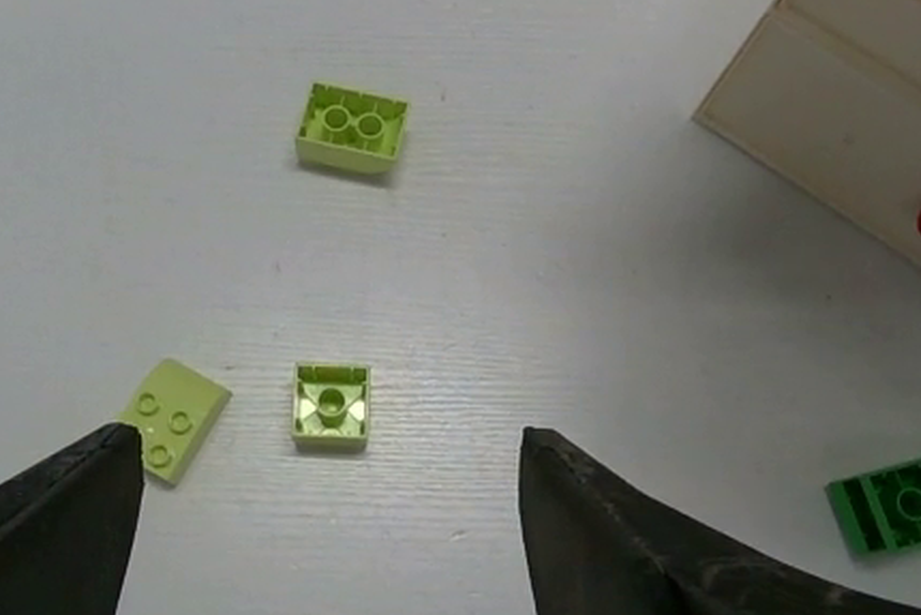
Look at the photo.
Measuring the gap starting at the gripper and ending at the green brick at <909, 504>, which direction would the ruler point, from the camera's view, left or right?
right
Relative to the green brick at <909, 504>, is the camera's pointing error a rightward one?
no
